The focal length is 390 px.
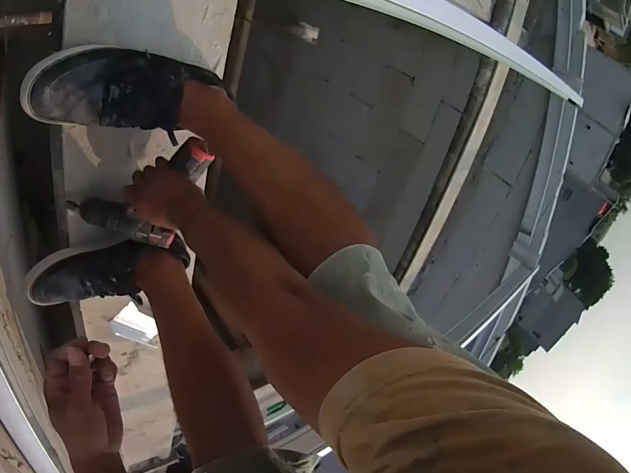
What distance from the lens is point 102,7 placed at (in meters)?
0.372

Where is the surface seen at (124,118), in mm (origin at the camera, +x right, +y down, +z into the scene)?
(-229, -145, 414)

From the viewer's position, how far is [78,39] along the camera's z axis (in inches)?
14.75

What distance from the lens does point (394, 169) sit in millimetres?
2119

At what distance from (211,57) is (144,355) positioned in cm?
71.1

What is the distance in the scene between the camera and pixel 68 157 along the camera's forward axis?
1.513ft

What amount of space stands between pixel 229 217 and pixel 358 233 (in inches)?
5.41

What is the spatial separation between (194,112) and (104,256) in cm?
27.9

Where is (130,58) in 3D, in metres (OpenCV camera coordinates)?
(-0.216, -0.217, 0.391)

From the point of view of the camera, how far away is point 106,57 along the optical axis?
0.380 meters

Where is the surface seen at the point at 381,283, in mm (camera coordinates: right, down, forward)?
(62, 43, 358)

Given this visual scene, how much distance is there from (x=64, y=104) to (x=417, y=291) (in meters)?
2.016

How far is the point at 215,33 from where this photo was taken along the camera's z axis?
0.505 metres

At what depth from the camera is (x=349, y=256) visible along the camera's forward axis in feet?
1.205

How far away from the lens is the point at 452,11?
424 mm

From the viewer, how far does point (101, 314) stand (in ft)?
2.223
